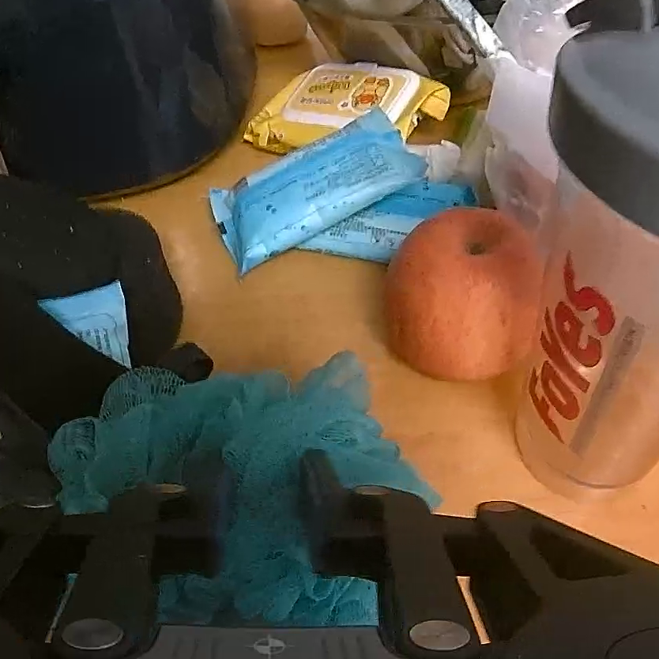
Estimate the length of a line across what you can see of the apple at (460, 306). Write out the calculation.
True size ≈ 7.5 cm
Opposite edges: (454, 381), (469, 208)
Size in the image = √((469 − 454)² + (381 − 208)²) = 174 px
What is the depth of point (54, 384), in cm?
21.2
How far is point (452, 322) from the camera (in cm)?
23.2
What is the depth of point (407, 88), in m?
0.35
